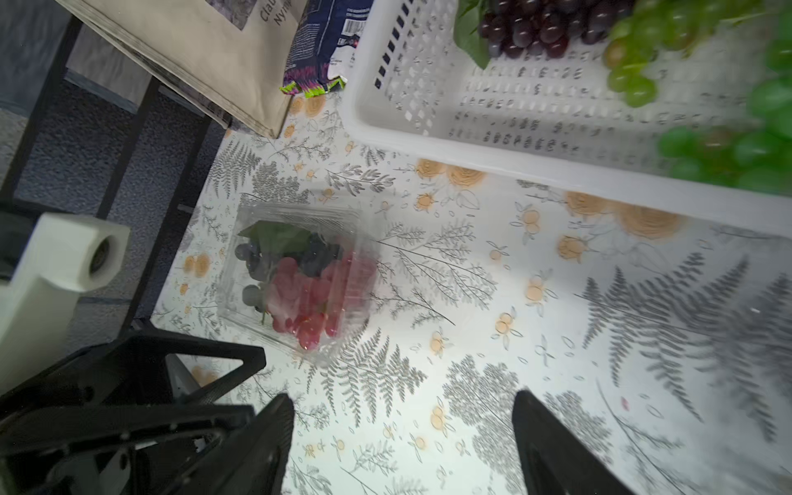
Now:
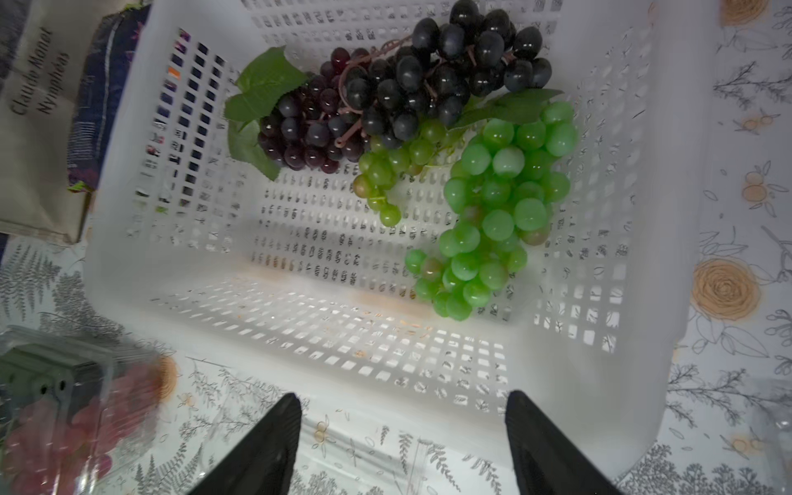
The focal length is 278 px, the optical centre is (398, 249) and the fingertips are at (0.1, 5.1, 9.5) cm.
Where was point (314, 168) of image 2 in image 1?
[532, 55]
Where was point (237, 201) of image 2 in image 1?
[442, 89]
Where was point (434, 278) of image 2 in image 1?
[718, 151]
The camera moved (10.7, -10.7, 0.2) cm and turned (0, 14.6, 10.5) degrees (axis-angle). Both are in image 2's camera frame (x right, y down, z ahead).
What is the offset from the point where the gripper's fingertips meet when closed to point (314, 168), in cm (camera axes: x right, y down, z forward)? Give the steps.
In image 1: (532, 55)
Lens distortion: small
Without the rotation = (532, 55) rotated by (0, -14.6, -10.5) degrees = (419, 55)
Disparity in y = 55 - 168 = -113 px
Pixels from centre = 55 - 249 = -194 px
Depth = (focal length * move down - pixels from centre * move ahead) / disparity = (278 * (-10.7) - (-194) * 0.2) / (-113) = (-2974.6 - (-38.8)) / (-113) = -2935.8 / (-113) = 26.0 cm
Right of the camera ≈ -7.9 cm
Down from the camera ≈ -7.1 cm
Offset = (right, down, depth) - fingertips = (-7.9, -7.1, 26.0) - (0.1, 5.1, 9.5) = (-8.0, -12.2, 16.5) cm
Between the fingers? no
